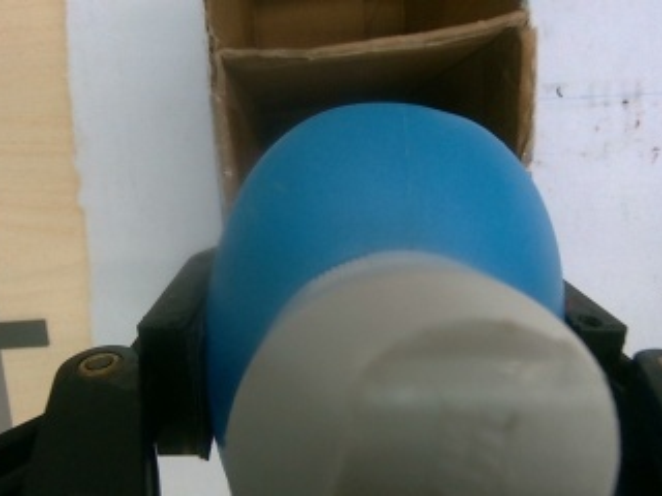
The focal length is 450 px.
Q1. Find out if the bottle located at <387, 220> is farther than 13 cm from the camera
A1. Nope

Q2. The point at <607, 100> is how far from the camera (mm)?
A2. About 308 mm

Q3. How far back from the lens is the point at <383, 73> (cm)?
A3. About 17.1 cm

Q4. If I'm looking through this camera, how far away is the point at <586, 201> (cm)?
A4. About 31.7 cm

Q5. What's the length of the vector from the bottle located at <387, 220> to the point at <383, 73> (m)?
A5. About 0.109 m

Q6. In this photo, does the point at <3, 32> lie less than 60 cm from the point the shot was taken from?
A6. Yep

